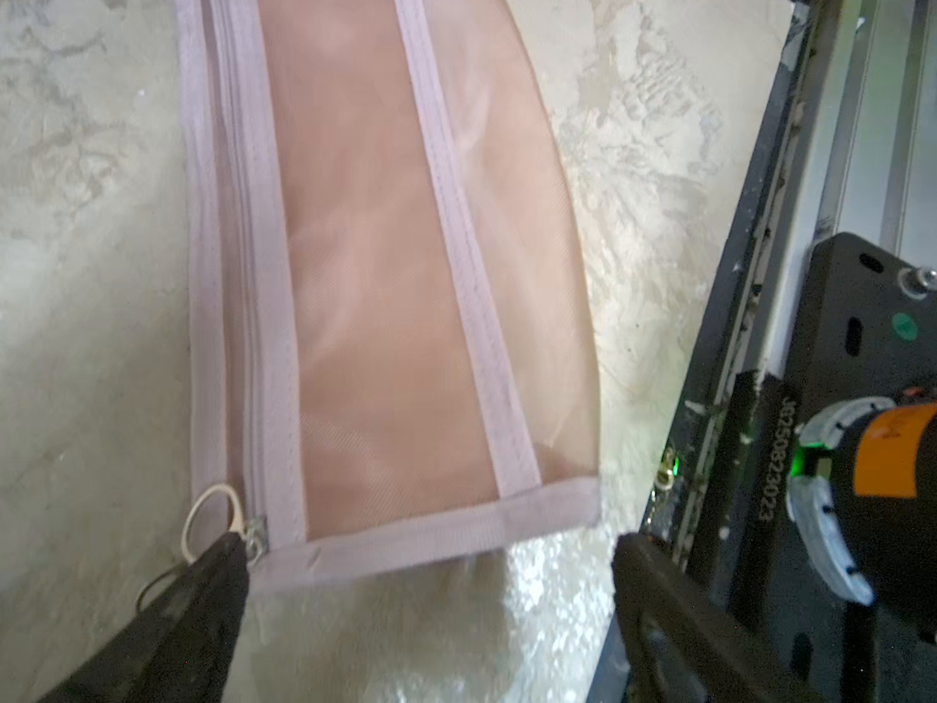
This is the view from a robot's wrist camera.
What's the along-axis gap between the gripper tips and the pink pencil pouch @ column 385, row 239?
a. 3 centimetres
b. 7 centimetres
b.
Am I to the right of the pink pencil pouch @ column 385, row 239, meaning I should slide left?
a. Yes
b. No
a.
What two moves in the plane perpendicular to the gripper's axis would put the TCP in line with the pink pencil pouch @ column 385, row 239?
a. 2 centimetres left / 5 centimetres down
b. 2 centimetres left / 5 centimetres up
b.
